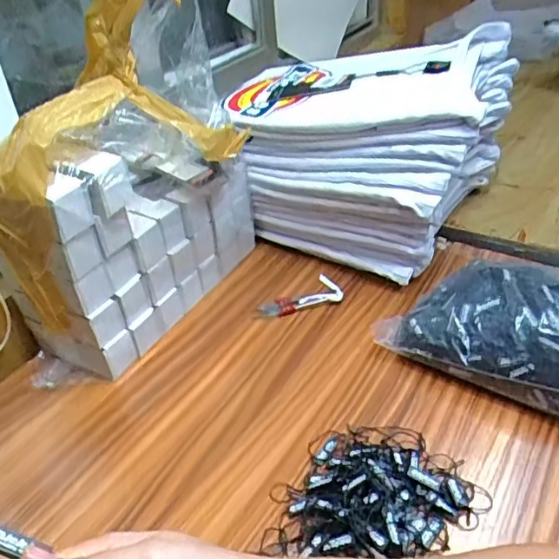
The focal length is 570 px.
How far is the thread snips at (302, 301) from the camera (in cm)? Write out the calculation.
Opposite edges: (256, 311), (342, 290)
Physical size ≈ 10.6 cm
Size in the image = √((342 - 256)² + (311 - 290)²) = 89 px
Distance = focal length × physical size / size in the image = 570 × 10.6 / 89 = 67.9 cm
